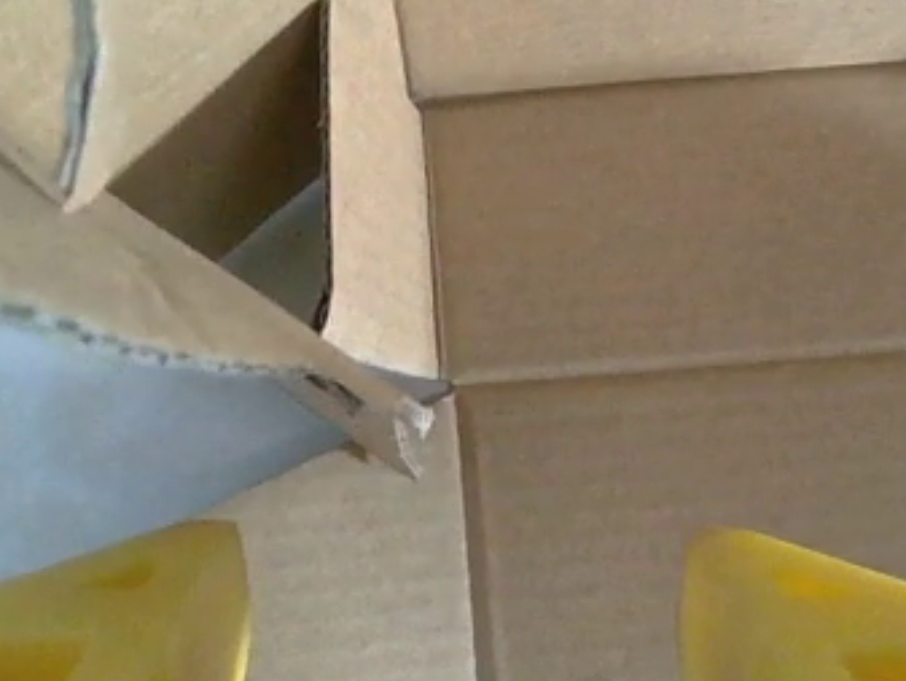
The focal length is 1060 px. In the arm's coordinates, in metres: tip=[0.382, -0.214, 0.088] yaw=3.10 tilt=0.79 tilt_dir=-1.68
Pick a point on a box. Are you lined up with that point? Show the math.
Box: pixel (791, 111)
Going straight down, the gripper lands at: (428, 573)
Offset right in the picture ≈ 0.064 m
Offset up in the picture ≈ 0.078 m
Picture right, in the arm's axes = (cos(yaw), sin(yaw)) = (cos(3.10), sin(3.10)) = (-0.999, 0.042)
Picture up, in the arm's axes = (-sin(yaw), cos(yaw)) = (-0.042, -0.999)
Move = offset right · picture right + offset up · picture up = 0.064 · (-0.999, 0.042) + 0.078 · (-0.042, -0.999) = (-0.067, -0.075) m
New position = tip + move = (0.382, -0.214) + (-0.067, -0.075) = (0.315, -0.289) m
Distance to move = √((-0.067)² + (-0.075)²) = 0.101 m
Lined up (within 0.02 m)? 0.101 ≥ 0.02, so no
